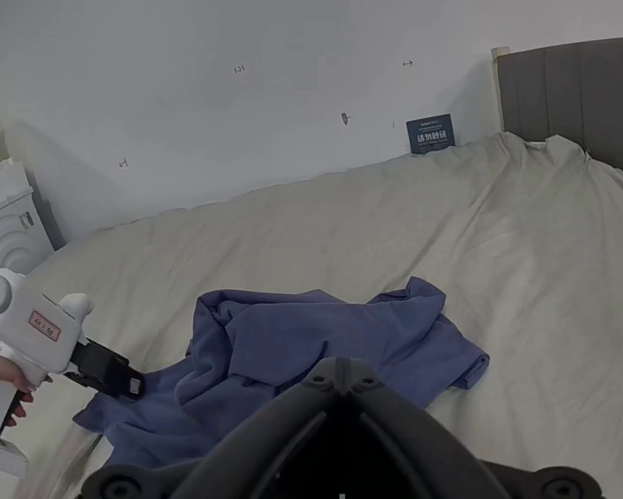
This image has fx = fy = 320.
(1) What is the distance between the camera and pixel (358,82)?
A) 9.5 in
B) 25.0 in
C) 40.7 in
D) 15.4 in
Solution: C
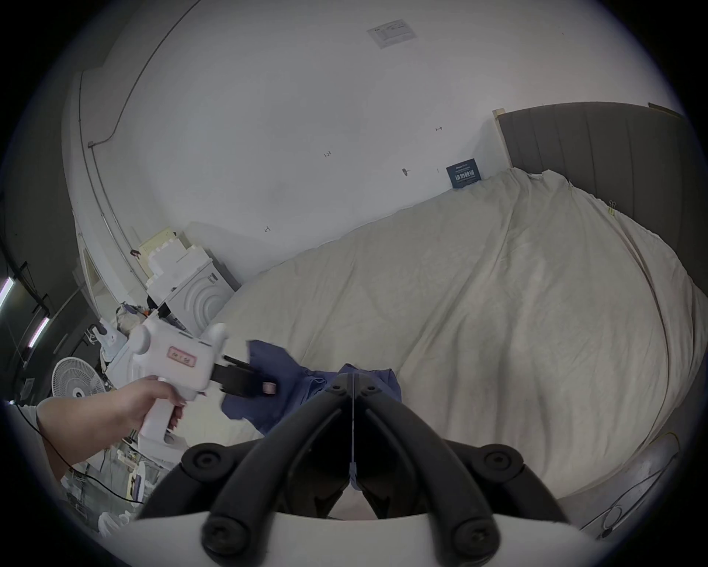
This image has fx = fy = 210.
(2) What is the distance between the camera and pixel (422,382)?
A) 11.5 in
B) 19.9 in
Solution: A
